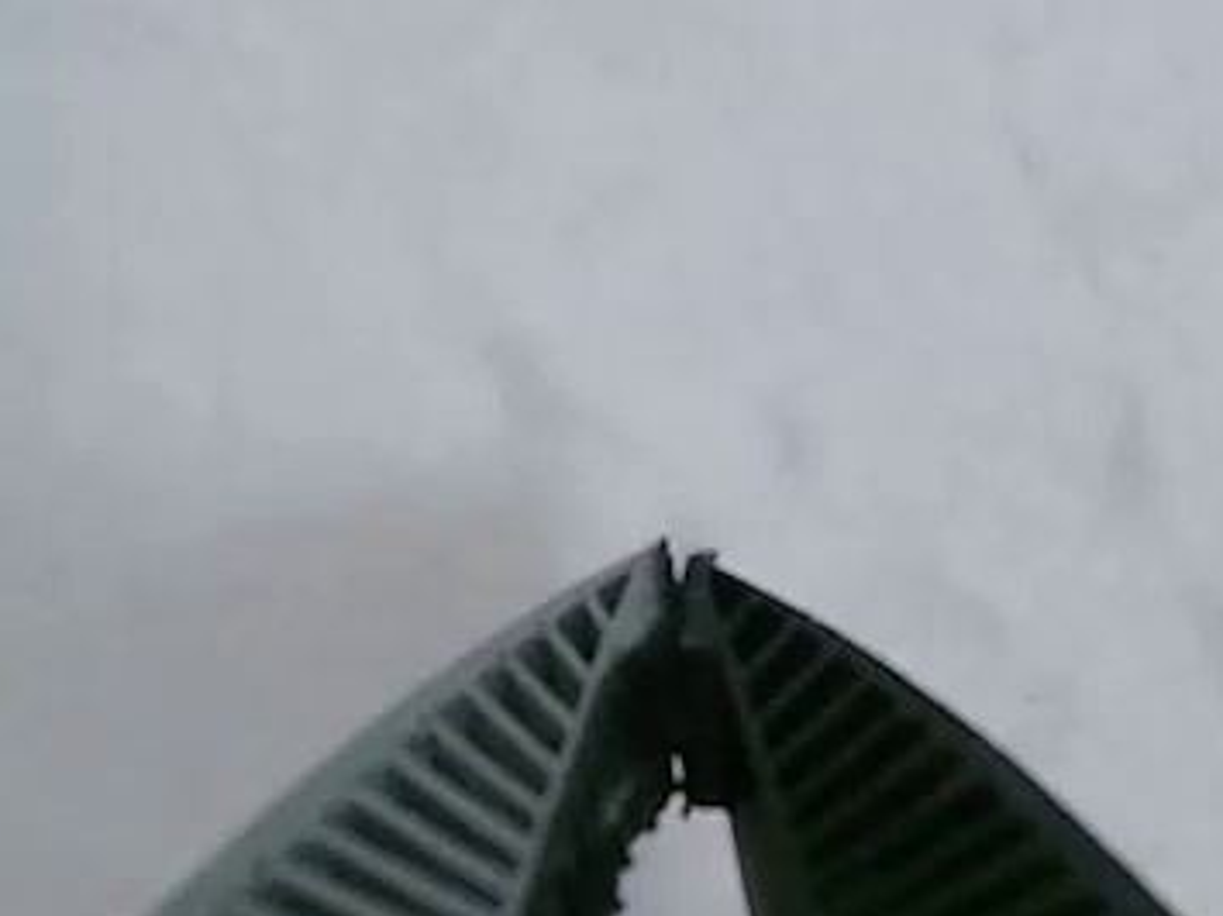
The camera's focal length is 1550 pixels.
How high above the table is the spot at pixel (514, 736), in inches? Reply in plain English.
The spot at pixel (514, 736) is 1.4 inches above the table.
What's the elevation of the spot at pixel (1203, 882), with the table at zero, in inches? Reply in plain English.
The spot at pixel (1203, 882) is 0.0 inches above the table.
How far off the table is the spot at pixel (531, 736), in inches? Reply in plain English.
The spot at pixel (531, 736) is 1.3 inches above the table.
